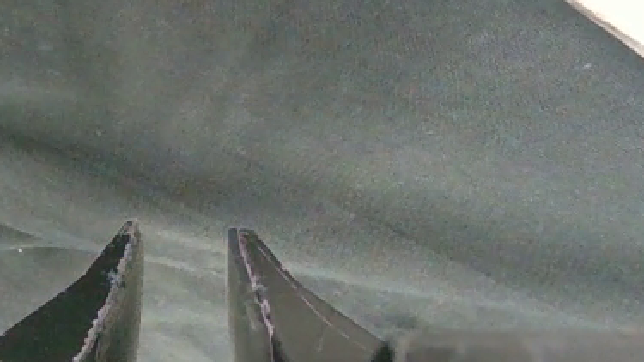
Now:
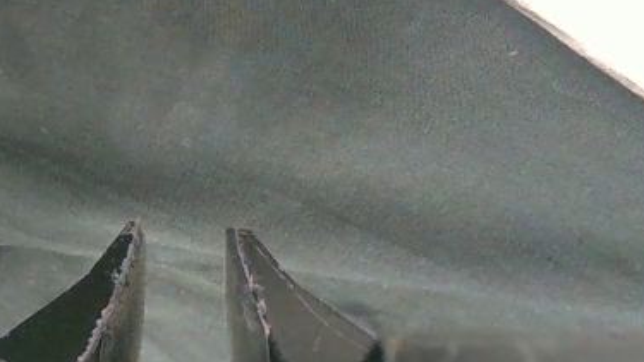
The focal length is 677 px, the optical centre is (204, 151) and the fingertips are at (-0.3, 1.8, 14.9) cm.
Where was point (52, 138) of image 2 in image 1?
[107, 141]
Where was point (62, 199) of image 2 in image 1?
[115, 203]
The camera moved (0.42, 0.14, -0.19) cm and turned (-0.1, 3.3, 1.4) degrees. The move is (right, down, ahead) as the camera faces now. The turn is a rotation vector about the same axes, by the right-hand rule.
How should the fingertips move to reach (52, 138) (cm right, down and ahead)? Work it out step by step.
In image 1: (107, 141)
Lens distortion: small
Corrected for the turn = (107, 141) rotated by (0.1, -3.3, -1.4) degrees = (67, 143)
Shift in x = 67 - 52 = 15 px
Pixels from centre = 67 - 204 = -137 px
Depth = (focal length × move right - pixels from centre × move ahead) / shift = (677 × 0.42 - (-137) × (-0.19)) / 15 = (284.34 - 26.03) / 15 = 258.31 / 15 = 17.2 cm
Right of the camera = (x - centre x) × depth / focal length = (52 - 204) × 17.2 / 677 = -3.9 cm
Down from the camera = (y - centre y) × depth / focal length = (138 - 151) × 17.2 / 677 = -0.3 cm
From the fingertips = (right, down, depth) - fingertips = (-3.9, -0.3, 17.2) - (-0.3, 1.8, 14.9) = (-3.6, -2.1, 2.3) cm
Would the fingertips close on that exact spot? no
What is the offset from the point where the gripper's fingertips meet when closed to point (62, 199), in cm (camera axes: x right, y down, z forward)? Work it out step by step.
In image 1: (115, 203)
Lens distortion: small
Corrected for the turn = (115, 203) rotated by (0.1, -3.3, -1.4) degrees = (76, 205)
Shift in x = 76 - 62 = 14 px
Pixels from centre = 76 - 204 = -128 px
Depth = (focal length × move right - pixels from centre × move ahead) / shift = (677 × 0.42 - (-128) × (-0.19)) / 14 = (284.34 - 24.32) / 14 = 260.02 / 14 = 18.6 cm
Right of the camera = (x - centre x) × depth / focal length = (62 - 204) × 18.6 / 677 = -3.9 cm
Down from the camera = (y - centre y) × depth / focal length = (199 - 151) × 18.6 / 677 = 1.3 cm
From the fingertips = (right, down, depth) - fingertips = (-3.9, 1.3, 18.6) - (-0.3, 1.8, 14.9) = (-3.6, -0.5, 3.7) cm
Would the fingertips close on that exact spot? no
